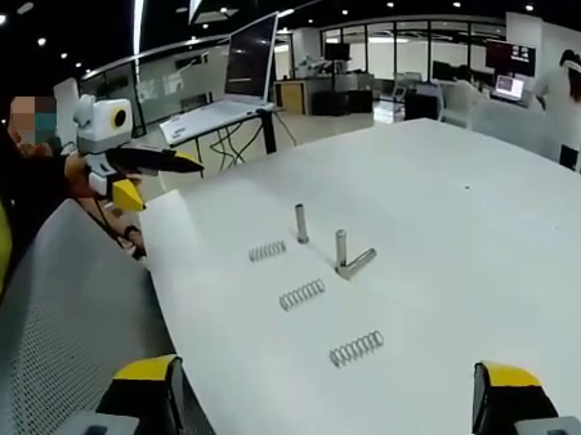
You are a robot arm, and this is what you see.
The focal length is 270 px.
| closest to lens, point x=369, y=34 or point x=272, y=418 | point x=272, y=418 |
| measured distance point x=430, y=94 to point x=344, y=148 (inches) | 169.8 |
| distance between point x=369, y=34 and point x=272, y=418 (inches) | 268.3 |
